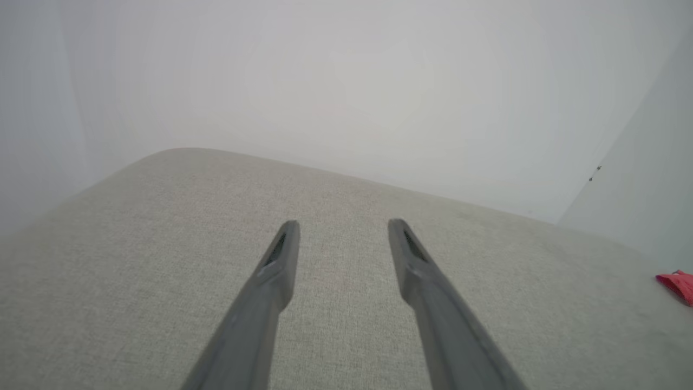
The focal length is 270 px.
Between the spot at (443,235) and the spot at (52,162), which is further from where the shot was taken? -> the spot at (52,162)
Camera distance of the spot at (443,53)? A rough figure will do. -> 559 mm
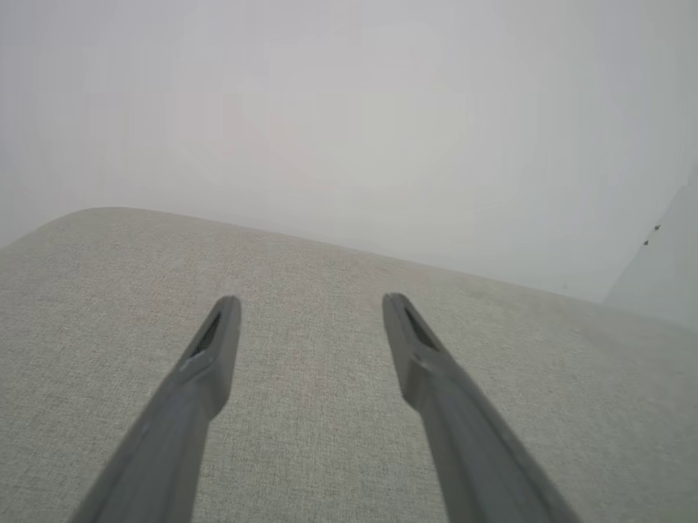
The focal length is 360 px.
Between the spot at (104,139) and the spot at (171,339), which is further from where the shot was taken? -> the spot at (104,139)
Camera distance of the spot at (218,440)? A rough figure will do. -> 224 mm
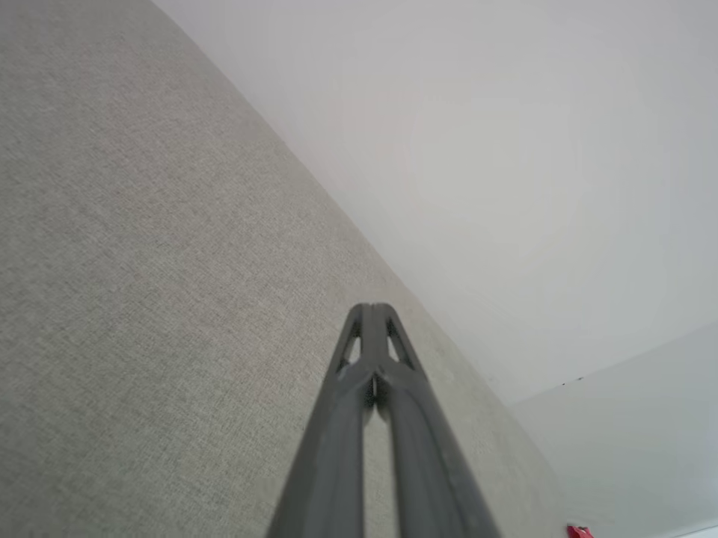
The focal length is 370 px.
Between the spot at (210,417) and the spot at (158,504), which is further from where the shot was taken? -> the spot at (210,417)
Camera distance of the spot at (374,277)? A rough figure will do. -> 388 mm
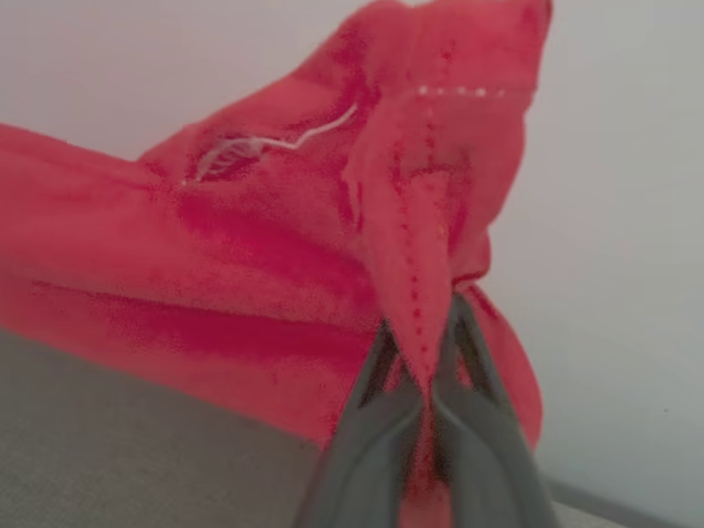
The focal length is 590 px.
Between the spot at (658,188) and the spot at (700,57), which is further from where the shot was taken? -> the spot at (658,188)
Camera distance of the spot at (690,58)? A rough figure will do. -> 242 mm
